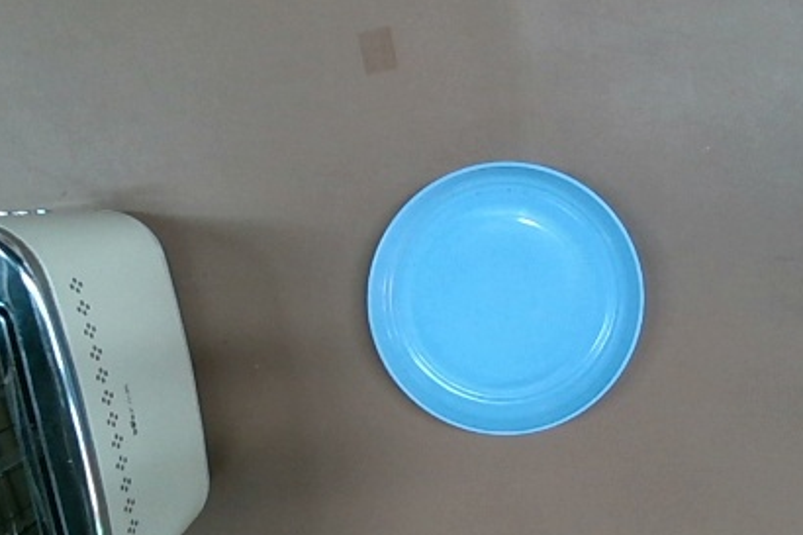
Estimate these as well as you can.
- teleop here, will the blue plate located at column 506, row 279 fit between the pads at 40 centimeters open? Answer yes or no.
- yes
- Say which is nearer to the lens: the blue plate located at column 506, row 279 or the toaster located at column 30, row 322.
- the toaster
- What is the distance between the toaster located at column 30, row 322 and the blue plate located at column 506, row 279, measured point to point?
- roughly 12.2 inches
